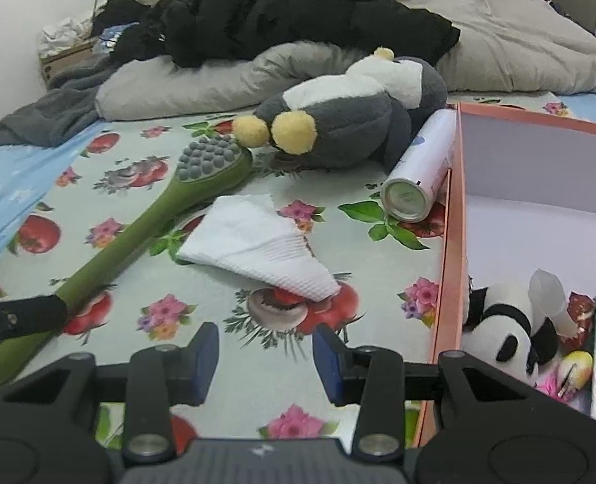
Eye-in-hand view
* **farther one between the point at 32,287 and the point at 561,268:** The point at 32,287.
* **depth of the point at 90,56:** 105 cm.
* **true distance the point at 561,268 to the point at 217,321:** 36 cm.
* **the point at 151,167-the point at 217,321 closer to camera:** The point at 217,321.
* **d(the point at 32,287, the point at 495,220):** 56 cm.
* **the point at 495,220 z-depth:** 41 cm.
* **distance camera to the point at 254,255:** 38 cm.
